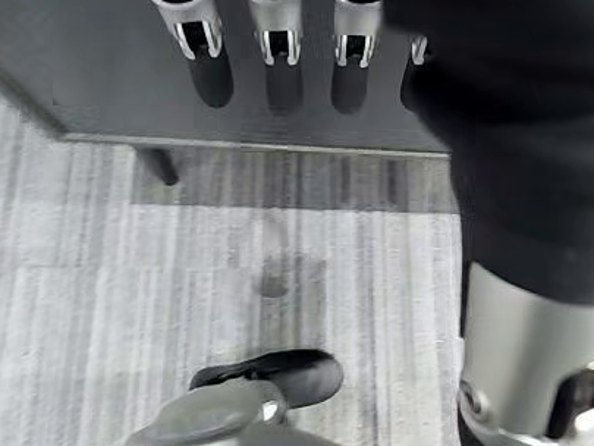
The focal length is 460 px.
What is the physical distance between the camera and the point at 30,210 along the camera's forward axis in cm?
64.4

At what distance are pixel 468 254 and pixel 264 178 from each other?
22.58 inches

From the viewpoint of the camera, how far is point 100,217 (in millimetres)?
644

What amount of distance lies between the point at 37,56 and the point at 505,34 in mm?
265

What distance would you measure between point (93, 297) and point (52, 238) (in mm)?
95

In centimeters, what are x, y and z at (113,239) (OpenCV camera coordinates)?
(-24.2, 2.1, 64.0)

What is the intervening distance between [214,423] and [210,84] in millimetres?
231

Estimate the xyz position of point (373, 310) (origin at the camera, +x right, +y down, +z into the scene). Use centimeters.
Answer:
(10.3, 11.9, 62.3)

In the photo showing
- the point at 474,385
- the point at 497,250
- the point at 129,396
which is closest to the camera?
the point at 497,250

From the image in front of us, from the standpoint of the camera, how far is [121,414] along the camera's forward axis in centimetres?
60.7

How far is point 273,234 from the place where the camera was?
64.0cm

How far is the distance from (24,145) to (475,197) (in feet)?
2.320

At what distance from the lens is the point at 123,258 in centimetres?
63.6

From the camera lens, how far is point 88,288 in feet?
2.066

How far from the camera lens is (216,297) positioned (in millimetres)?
626

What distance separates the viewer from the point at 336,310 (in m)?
0.623

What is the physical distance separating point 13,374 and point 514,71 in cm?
69.8

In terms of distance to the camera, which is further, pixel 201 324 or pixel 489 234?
pixel 201 324

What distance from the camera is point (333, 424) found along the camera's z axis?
59.8cm

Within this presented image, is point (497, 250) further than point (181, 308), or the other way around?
point (181, 308)

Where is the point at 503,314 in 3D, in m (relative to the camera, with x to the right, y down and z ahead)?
(0.040, 0.018, 0.087)

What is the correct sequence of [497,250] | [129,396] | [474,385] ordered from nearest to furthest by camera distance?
[497,250] < [474,385] < [129,396]

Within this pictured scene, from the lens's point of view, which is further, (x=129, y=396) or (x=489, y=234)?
(x=129, y=396)
